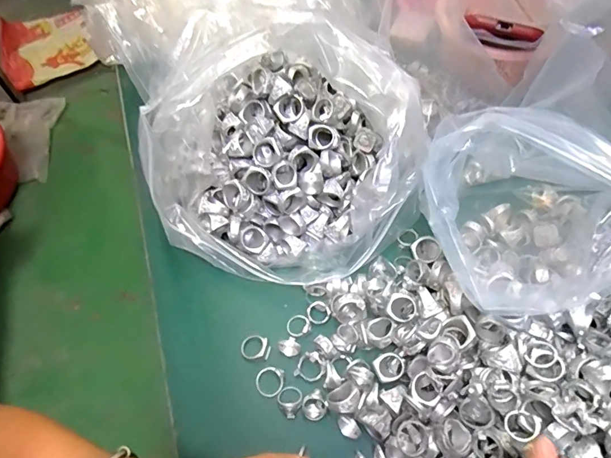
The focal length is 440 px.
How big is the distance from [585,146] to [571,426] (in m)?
0.178

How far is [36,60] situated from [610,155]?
1763 millimetres

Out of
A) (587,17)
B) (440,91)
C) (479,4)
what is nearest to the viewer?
(587,17)

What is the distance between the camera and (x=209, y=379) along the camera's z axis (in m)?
0.375

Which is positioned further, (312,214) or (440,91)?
(440,91)

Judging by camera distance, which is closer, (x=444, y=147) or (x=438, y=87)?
(x=444, y=147)

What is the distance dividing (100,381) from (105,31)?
0.904m

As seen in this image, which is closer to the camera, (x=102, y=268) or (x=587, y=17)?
(x=587, y=17)

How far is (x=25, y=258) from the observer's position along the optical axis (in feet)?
4.030

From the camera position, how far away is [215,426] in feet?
1.173

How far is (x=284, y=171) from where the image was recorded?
41.8cm

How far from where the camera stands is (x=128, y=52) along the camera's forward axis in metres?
0.511

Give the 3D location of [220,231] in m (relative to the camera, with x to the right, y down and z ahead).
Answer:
(-0.082, 0.003, 0.422)

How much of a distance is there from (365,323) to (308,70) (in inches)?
10.95

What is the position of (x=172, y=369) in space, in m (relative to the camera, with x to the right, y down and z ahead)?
(-0.116, 0.122, 0.376)

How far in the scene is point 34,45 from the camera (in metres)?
1.545

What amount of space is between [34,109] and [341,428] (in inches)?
62.84

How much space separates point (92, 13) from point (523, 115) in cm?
51.2

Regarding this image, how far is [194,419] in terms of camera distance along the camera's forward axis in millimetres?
359

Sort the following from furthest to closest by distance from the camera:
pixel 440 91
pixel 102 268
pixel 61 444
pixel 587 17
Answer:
pixel 102 268 → pixel 440 91 → pixel 587 17 → pixel 61 444

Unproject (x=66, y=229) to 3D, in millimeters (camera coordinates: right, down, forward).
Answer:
(-702, 3, 1280)

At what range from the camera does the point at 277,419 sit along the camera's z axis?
35.9 centimetres

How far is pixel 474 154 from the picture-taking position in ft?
1.558
